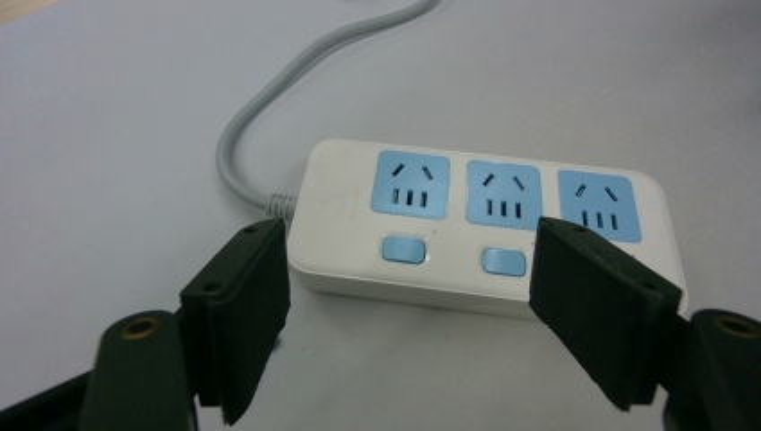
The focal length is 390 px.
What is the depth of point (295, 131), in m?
0.230
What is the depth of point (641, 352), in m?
0.069
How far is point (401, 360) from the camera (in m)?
0.171
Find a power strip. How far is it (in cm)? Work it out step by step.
Position in the image: (413, 228)
Edge pixels: (482, 310), (499, 157)
Apparent span = sqrt((499 - 482)^2 + (310 - 157)^2) = 154 px
Real span: about 7.2 cm
Distance from the camera = focal length * real span / apparent span = 390 * 7.2 / 154 = 18.2 cm
